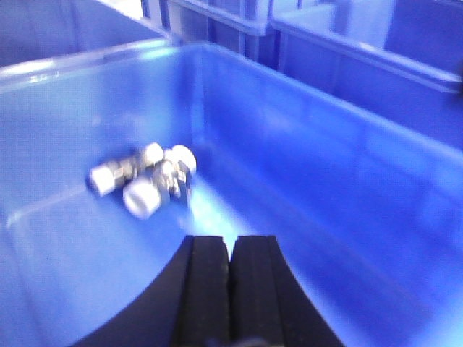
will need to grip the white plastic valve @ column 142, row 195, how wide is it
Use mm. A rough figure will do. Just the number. 42
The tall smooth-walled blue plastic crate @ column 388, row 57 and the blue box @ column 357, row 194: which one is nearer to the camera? blue box
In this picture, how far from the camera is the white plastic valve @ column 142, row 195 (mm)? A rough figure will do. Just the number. 417
